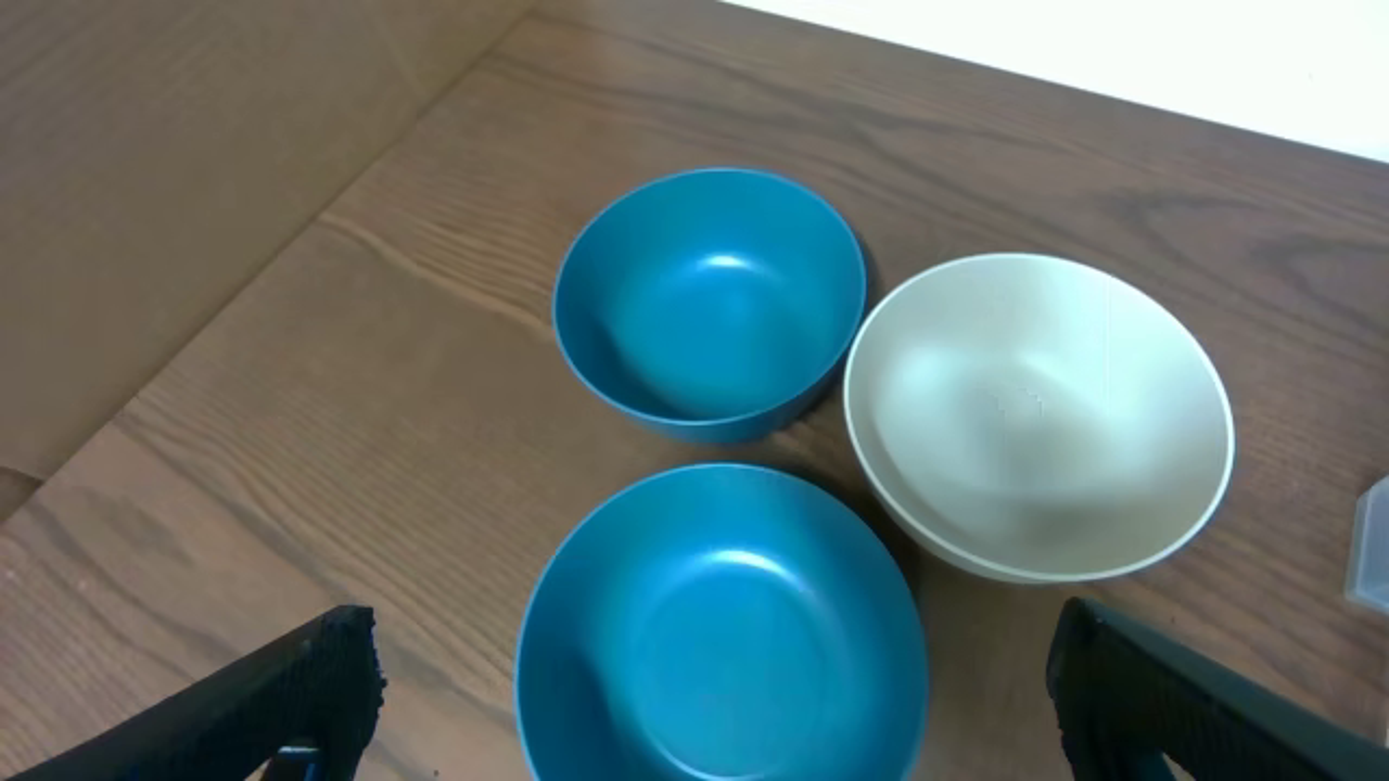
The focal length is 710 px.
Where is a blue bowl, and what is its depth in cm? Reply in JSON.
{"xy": [721, 654], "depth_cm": 34.0}
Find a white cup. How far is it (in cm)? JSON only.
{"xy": [1038, 415], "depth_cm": 38.5}
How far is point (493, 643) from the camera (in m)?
0.36
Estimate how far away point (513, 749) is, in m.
0.34
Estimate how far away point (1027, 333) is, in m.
0.39
